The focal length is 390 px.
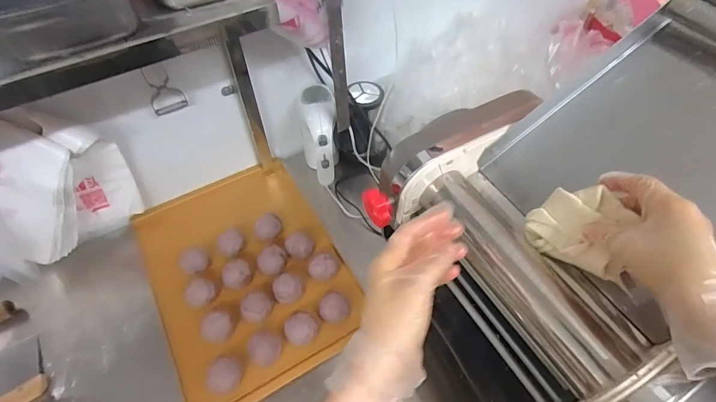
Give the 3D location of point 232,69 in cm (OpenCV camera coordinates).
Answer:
(-21.6, -22.6, 66.2)

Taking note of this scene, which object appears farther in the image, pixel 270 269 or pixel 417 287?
pixel 270 269

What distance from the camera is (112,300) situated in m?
0.80

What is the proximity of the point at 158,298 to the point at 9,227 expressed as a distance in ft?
0.85

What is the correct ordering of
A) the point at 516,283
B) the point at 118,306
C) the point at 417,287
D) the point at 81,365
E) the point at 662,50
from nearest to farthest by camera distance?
the point at 417,287
the point at 516,283
the point at 662,50
the point at 81,365
the point at 118,306

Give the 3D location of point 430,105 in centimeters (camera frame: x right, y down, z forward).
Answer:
(15.6, -20.6, 83.3)

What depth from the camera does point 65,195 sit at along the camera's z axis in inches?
24.09

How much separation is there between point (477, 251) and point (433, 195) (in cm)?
8.2

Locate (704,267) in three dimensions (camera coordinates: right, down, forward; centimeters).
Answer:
(24.2, 4.7, 26.9)

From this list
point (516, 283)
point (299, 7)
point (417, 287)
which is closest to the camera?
point (417, 287)

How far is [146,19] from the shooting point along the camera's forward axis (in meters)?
0.39

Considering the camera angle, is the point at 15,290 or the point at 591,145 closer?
the point at 591,145

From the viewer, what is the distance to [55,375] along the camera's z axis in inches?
24.48

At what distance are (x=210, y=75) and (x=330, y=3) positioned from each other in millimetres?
255

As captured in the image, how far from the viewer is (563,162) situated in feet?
1.93

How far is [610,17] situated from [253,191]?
1.11 m

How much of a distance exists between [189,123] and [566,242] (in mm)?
642

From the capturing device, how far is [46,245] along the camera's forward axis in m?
0.66

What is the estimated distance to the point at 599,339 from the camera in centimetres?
33.6

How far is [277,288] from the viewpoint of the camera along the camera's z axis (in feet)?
2.20

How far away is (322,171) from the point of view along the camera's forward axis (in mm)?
786

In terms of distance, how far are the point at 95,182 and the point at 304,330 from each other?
0.45 meters

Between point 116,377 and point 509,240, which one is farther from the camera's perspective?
point 116,377
